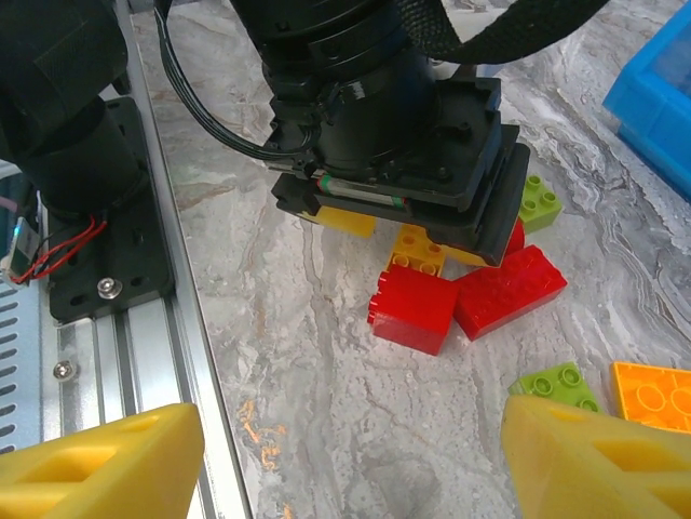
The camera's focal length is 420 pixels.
A mislabeled point sits on the red lego at (411, 308) although it was supposed to mark the orange lego at (653, 395). Is the mistake an offset to the left or right?
Answer:
Left.
If the red lego at (411, 308) were turned to face toward the orange lego at (653, 395), which way would it face in the image, left or right?
Answer:
Right.
Scanning the photo from top to bottom, do you reach the red lego at (411, 308) before the orange lego at (653, 395)?
Answer:
Yes.
